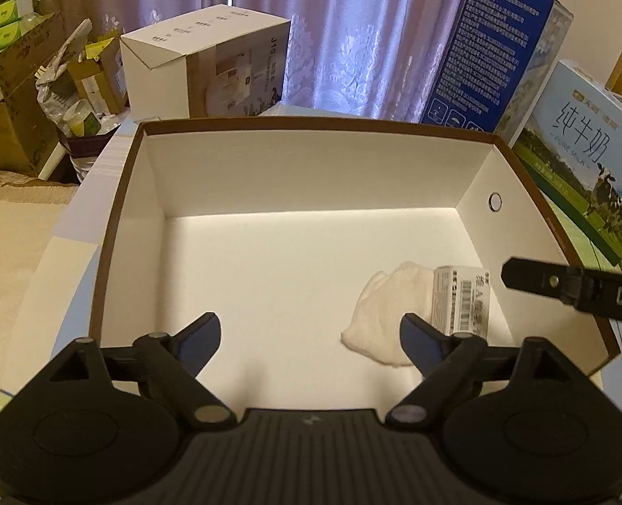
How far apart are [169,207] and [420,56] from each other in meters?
1.207

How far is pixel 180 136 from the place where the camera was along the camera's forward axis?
24.1cm

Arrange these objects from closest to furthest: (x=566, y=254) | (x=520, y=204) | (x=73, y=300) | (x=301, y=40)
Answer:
1. (x=566, y=254)
2. (x=73, y=300)
3. (x=520, y=204)
4. (x=301, y=40)

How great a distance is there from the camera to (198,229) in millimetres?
315

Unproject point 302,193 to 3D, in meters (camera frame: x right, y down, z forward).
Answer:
(-0.008, -0.057, 0.321)

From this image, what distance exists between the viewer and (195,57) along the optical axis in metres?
0.278

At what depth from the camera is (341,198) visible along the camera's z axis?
0.337 m

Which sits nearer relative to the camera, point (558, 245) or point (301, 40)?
point (558, 245)

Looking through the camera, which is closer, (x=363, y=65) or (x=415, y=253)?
(x=415, y=253)

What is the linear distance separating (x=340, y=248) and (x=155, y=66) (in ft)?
0.917

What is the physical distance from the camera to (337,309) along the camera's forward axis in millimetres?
292

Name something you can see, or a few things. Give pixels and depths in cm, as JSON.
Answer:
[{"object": "white-lined box", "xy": [154, 175], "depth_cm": 26.7}, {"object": "pale sock", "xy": [381, 313], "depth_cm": 25.7}]

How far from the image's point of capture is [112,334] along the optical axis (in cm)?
15.8

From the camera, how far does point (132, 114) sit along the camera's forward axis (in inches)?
15.21

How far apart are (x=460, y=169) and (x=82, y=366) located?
0.356 meters

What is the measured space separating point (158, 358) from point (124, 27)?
150.3 centimetres

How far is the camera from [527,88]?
32.2cm

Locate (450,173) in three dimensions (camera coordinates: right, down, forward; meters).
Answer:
(0.149, -0.083, 0.329)
